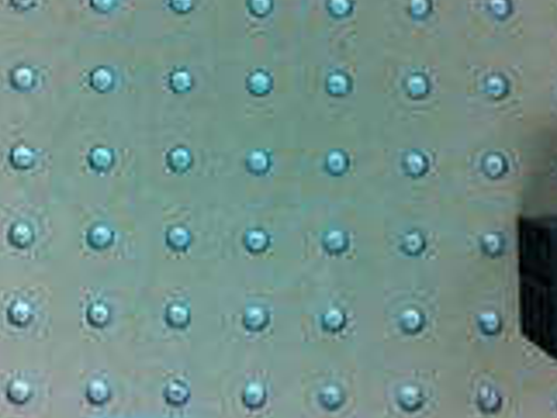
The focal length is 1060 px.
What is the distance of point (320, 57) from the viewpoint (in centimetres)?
33.8

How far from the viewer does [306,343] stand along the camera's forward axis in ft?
1.128

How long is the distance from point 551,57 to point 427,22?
0.135 ft

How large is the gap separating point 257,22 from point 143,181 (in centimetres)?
6.3

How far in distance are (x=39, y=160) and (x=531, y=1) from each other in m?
0.164

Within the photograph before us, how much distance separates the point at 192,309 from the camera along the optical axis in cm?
34.2

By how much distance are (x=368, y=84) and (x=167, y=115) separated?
0.065 m

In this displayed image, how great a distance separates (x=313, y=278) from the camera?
13.48 inches

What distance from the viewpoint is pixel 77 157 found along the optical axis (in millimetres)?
337

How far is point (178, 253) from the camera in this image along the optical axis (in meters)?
0.340

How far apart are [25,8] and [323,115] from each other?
101mm

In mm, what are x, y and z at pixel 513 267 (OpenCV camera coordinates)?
(75, 19, 344)

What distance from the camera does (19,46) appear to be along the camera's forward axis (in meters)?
0.335

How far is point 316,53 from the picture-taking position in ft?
1.108

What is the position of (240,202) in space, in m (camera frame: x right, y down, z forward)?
(-0.012, -0.002, 0.340)

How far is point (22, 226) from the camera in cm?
34.0

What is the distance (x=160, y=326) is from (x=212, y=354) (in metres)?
0.019

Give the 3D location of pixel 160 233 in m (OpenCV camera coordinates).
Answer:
(-0.038, 0.008, 0.340)
